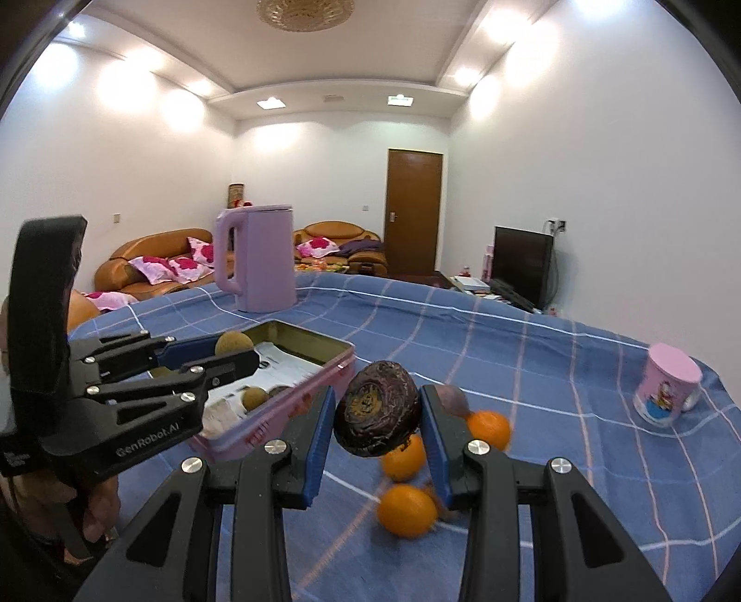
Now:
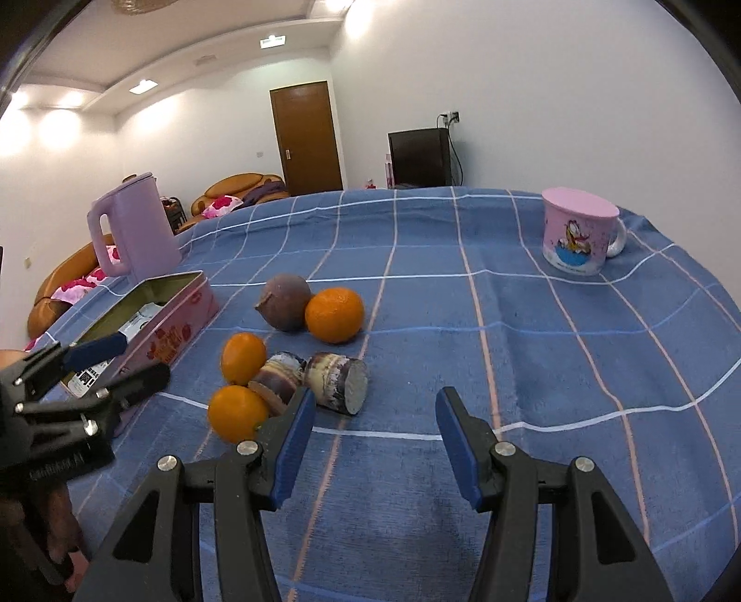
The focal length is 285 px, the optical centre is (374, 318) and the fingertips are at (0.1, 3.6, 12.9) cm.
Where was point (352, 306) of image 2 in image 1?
[505, 432]
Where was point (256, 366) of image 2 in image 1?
[417, 467]
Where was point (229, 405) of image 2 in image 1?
[405, 505]
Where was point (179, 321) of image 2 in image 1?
[324, 388]
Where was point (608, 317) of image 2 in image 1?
[672, 468]
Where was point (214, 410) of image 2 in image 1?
[387, 507]
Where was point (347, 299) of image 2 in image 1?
[500, 428]
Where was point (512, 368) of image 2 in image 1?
[608, 504]
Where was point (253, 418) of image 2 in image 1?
[427, 519]
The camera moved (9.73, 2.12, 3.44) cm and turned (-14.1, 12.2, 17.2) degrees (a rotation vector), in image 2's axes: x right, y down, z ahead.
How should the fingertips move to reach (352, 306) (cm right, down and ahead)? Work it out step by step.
Same point in image 1: (505, 432)
Lens distortion: too large to triangulate
Estimated depth ~ 21.2 cm
Right of the camera = (x - centre x) * depth / focal length = (352 - 374) * 21.2 / 285 = -1.6 cm
Down from the camera = (y - centre y) * depth / focal length = (306 - 318) * 21.2 / 285 = -0.9 cm
Offset = (right, down, depth) - fingertips = (-1.6, -0.9, 21.2) - (0.1, 3.6, 12.9) = (-1.7, -4.5, 8.3) cm
Would closing now pinch that exact spot? no
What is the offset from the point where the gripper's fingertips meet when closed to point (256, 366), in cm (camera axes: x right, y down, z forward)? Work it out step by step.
Same point in image 1: (417, 467)
Lens distortion: too large to triangulate
Estimated depth ~ 18.7 cm
Right of the camera ~ -8.3 cm
Down from the camera ~ 3.4 cm
Offset = (right, down, depth) - fingertips = (-8.3, 3.4, 18.7) - (0.1, 3.6, 12.9) = (-8.4, -0.2, 5.8) cm
Would closing now pinch that exact spot? no
